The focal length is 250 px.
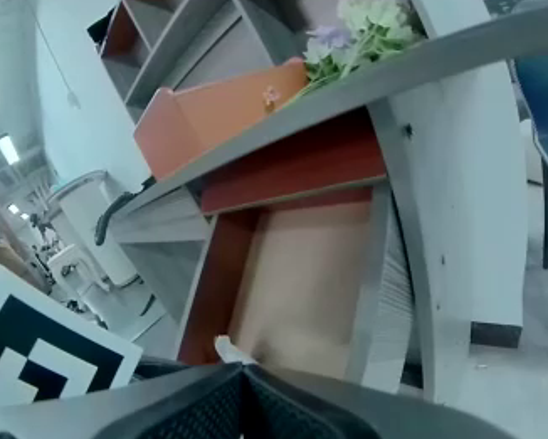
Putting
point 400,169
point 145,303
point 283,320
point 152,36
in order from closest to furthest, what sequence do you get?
1. point 400,169
2. point 283,320
3. point 152,36
4. point 145,303

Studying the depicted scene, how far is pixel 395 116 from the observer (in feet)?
0.387

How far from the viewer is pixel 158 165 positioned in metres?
0.302

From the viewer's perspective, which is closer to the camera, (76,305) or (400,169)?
(400,169)

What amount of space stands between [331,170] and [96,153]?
6.820ft

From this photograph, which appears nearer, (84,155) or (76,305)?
(76,305)

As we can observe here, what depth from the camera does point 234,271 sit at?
28.5cm

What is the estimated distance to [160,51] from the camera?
0.570 metres

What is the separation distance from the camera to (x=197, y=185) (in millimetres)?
274

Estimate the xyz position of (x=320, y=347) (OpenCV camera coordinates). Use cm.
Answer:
(4.0, 10.4, 19.1)

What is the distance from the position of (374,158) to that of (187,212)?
23.2cm

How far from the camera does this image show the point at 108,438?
38 millimetres

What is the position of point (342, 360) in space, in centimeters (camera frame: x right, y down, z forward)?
(5.4, 10.7, 17.4)

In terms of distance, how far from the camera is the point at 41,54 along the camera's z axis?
4.520 ft

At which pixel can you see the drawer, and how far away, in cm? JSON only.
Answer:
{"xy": [293, 266], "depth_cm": 24.8}

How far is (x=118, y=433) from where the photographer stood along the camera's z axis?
4.1cm

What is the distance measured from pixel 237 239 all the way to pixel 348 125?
187 millimetres

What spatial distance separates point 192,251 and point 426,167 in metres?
0.869
